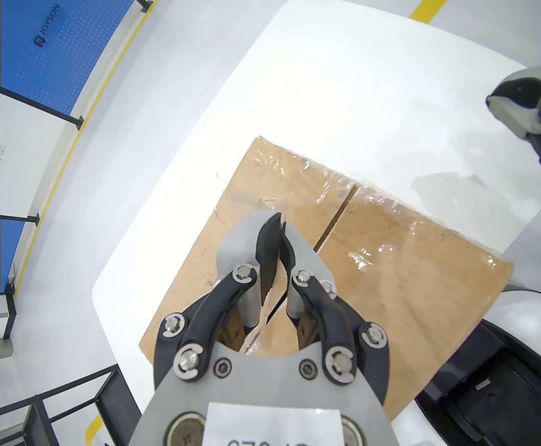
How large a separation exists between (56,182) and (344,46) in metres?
3.221

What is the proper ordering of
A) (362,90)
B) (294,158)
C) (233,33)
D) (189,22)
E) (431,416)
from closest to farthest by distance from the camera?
(294,158), (362,90), (431,416), (233,33), (189,22)

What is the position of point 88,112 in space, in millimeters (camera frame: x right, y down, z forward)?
(-1895, -1246, 2077)

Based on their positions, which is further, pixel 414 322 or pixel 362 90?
pixel 362 90

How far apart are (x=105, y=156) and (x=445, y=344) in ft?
8.017

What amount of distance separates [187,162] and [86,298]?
2026 mm

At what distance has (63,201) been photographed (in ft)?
6.962

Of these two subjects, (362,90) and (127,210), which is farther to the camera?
(127,210)

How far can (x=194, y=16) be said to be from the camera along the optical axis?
1505 mm

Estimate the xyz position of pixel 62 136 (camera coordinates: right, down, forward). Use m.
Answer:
(-2.216, -1.004, 2.088)

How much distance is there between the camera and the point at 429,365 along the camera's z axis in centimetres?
13.1

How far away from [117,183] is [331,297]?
2099 mm

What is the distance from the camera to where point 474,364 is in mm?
499

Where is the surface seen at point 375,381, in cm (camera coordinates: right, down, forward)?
(3.5, 4.8, 6.0)

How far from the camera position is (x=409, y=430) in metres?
0.458

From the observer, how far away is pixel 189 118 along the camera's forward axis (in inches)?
55.50

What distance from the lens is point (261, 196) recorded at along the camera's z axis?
20.7 cm

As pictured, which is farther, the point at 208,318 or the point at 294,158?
the point at 294,158

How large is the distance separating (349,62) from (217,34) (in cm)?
158.0

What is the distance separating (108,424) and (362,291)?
1.531m

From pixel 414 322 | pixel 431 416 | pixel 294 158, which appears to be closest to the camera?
pixel 414 322

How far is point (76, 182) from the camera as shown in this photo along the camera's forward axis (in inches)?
79.73

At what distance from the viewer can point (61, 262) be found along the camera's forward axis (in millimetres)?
2017
